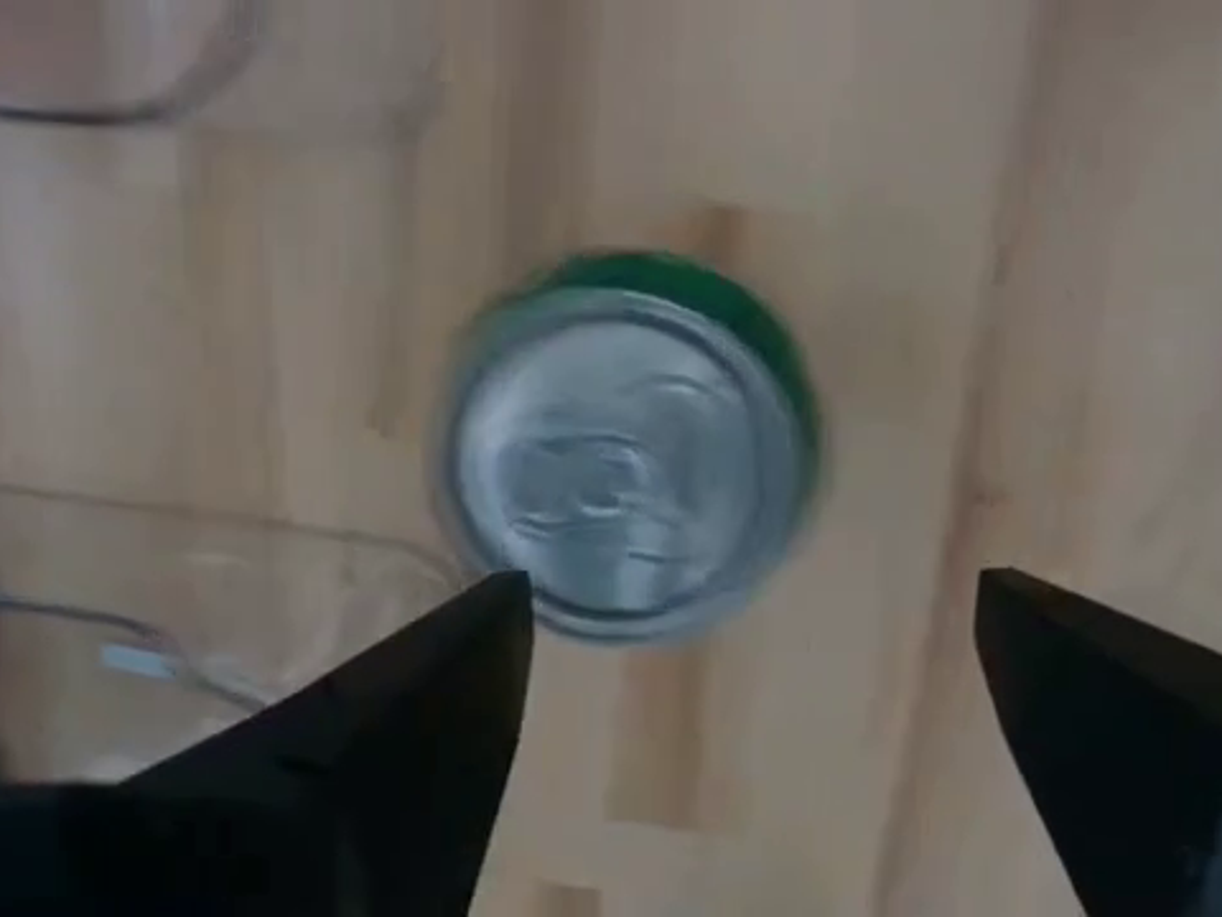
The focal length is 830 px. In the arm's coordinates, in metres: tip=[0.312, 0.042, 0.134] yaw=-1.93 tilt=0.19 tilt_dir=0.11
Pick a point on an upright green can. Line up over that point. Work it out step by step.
Upright green can: at (630, 459)
Where the gripper would land: (747, 576)
Offset right in the picture ≈ -0.017 m
Offset up in the picture ≈ 0.018 m
Picture right, in the arm's axes = (cos(yaw), sin(yaw)) = (cos(-1.93), sin(-1.93)) = (-0.352, -0.936)
Picture up, in the arm's axes = (-sin(yaw), cos(yaw)) = (0.936, -0.352)
Move = offset right * picture right + offset up * picture up = -0.017 * (-0.352, -0.936) + 0.018 * (0.936, -0.352) = (0.023, 0.010) m
Goal = tip + move = (0.312, 0.042) + (0.023, 0.010) = (0.335, 0.052) m
Distance to move = sqrt(0.023^2 + 0.010^2) = 0.025 m
Lined up before moving (within 0.02 m)? 0.025 >= 0.02, so no
